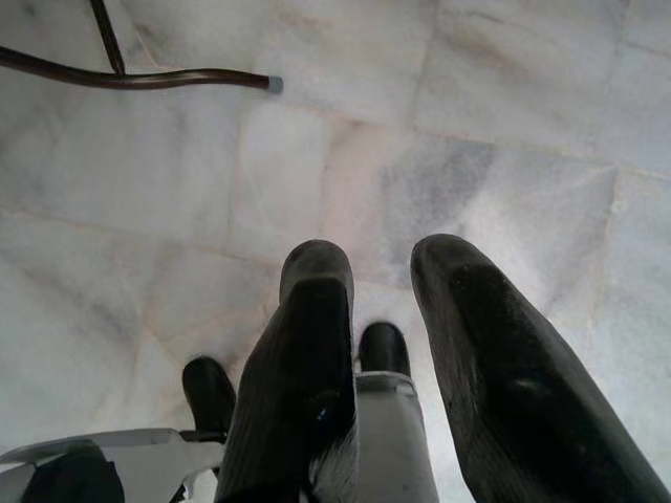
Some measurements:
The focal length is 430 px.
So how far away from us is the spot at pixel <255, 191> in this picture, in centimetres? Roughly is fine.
Approximately 69 cm.
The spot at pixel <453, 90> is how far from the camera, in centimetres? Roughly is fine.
Approximately 68 cm.
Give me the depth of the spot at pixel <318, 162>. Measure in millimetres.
Approximately 684 mm.
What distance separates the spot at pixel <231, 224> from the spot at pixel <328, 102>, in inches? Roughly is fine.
Approximately 10 in.
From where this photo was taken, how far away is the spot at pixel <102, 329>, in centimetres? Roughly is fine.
Approximately 69 cm.
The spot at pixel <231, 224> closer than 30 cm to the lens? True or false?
False.
